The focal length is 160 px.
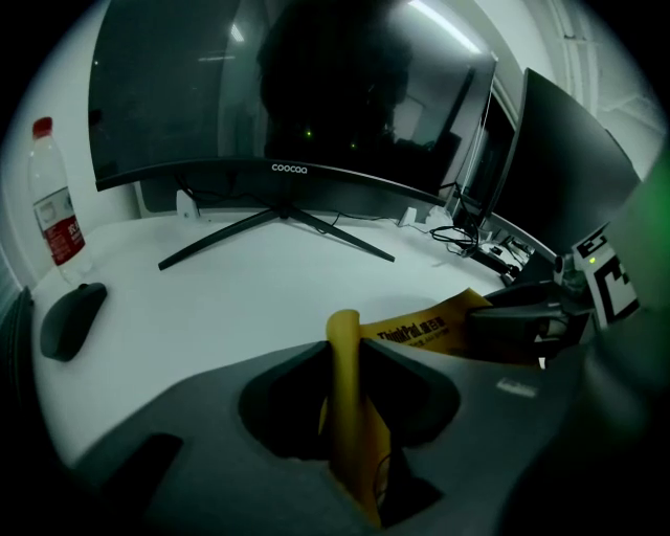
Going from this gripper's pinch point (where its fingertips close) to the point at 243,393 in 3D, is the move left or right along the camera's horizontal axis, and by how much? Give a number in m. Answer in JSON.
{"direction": "left", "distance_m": 0.040}

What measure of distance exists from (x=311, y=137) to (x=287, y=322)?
0.204 meters

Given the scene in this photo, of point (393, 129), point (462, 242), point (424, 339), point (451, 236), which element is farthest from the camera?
point (451, 236)

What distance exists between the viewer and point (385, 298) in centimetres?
17.8

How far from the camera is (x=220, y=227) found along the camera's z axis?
0.230 metres

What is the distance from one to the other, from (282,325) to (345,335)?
0.190 feet

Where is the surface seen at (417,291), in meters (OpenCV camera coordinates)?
(0.105, 0.034, 0.201)

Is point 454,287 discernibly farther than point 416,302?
Yes

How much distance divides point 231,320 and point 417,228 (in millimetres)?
477

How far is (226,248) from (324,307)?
15.8 cm

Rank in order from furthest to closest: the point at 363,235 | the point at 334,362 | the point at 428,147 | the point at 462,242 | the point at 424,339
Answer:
the point at 462,242 > the point at 363,235 > the point at 428,147 > the point at 424,339 > the point at 334,362

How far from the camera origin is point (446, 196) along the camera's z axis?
277 mm

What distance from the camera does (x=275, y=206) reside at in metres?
0.254

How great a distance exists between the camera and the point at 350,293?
0.569ft

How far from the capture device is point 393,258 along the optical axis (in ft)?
0.821

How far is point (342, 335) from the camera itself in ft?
0.333

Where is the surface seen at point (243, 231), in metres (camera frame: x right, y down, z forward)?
(-0.156, -0.056, 0.230)

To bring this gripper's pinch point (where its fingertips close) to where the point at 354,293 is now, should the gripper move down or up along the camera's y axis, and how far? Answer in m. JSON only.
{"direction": "up", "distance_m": 0.023}

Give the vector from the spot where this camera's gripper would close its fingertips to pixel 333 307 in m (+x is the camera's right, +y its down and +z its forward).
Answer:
(-0.014, -0.013, 0.043)

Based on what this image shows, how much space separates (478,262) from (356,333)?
1.490 ft

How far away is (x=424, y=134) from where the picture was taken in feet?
0.595

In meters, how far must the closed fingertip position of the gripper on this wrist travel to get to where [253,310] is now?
0.088

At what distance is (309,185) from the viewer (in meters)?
0.286

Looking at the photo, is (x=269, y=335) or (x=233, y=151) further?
(x=233, y=151)

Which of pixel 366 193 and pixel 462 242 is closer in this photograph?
pixel 366 193

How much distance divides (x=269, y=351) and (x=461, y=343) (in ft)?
0.611

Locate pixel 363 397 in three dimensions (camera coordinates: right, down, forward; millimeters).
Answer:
(16, 88, 88)
